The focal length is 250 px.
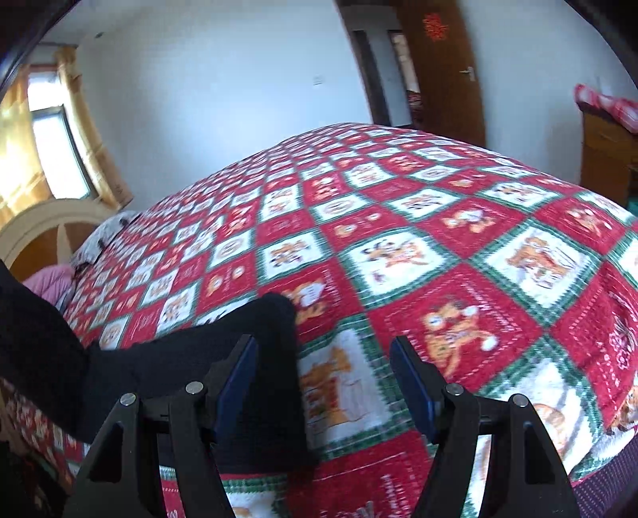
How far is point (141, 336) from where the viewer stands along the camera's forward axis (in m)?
0.267

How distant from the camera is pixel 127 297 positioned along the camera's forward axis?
370 millimetres

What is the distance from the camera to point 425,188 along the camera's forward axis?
316mm

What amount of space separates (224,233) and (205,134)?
1.952 metres

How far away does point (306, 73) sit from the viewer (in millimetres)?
1624

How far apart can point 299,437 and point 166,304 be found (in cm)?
29.0

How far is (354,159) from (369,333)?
509 millimetres

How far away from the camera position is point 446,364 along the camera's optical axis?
12.1cm

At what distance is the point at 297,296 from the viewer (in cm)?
22.2

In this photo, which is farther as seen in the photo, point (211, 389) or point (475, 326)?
point (475, 326)

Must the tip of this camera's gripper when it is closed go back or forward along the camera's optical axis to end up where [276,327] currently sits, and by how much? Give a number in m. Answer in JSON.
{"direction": "forward", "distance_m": 0.066}

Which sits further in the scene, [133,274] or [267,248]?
[133,274]

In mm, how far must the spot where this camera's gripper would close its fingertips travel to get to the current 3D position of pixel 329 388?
39

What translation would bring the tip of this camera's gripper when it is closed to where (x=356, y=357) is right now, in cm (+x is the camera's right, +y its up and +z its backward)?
(2.2, -1.8, -2.4)

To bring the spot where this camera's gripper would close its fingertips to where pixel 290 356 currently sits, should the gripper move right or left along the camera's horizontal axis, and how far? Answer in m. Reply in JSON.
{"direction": "left", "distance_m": 0.023}

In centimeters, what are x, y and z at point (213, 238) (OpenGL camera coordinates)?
(-20.9, 7.1, -44.0)

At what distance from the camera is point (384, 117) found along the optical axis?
3.163m

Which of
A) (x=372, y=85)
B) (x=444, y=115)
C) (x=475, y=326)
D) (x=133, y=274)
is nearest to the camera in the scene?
(x=475, y=326)

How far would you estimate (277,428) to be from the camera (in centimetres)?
13.1

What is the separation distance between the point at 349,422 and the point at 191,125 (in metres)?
2.387

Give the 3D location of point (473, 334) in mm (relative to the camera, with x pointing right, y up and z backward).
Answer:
(92, -36, -123)

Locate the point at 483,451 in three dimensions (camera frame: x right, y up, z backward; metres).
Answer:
(0.078, -0.085, -0.074)

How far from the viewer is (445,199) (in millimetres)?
265

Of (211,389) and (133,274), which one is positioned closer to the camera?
(211,389)

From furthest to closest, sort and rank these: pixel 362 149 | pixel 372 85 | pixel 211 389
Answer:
pixel 372 85 → pixel 362 149 → pixel 211 389

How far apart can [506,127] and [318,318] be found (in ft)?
7.402

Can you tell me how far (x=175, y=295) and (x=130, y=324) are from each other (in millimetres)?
98
